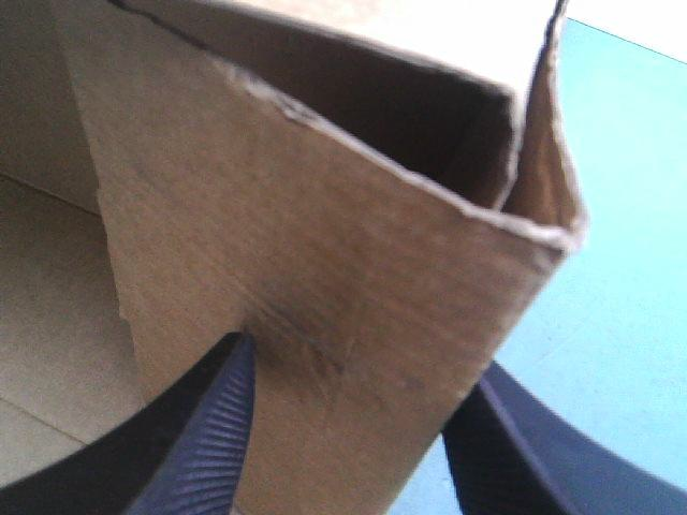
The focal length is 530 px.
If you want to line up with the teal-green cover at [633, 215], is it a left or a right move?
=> Right
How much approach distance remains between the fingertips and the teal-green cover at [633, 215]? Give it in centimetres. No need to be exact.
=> 21 centimeters
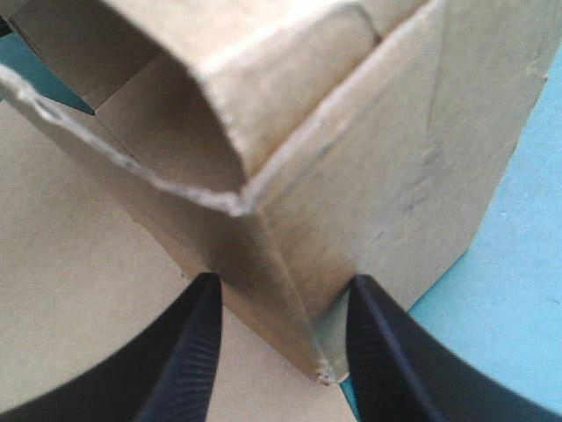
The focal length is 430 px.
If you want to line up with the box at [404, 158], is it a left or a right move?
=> Right
